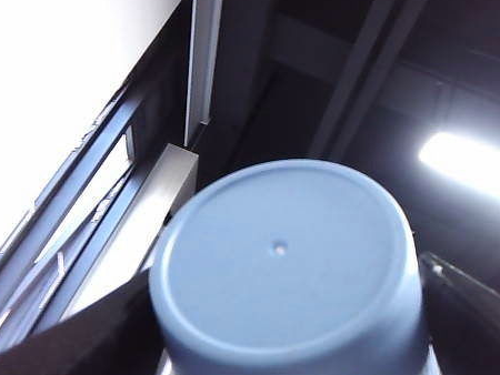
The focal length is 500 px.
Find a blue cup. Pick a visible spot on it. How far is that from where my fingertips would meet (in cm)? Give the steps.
Where the fingertips would meet: pixel (295, 272), depth ≈ 13.3 cm
Blue cup: pixel (288, 282), depth ≈ 9.8 cm
Ahead = object depth - fingertip depth = 9.8 - 13.3 = -3.5 cm
Right of the fingertips ≈ -0.1 cm
Down from the fingertips ≈ -0.5 cm
Total distance = √(ahead² + right² + down²) = √((-3.5)² + (-0.1)² + (-0.5)²) = 3.5 cm
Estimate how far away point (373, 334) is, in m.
0.090
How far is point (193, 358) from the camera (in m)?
0.092
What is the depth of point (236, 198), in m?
0.115
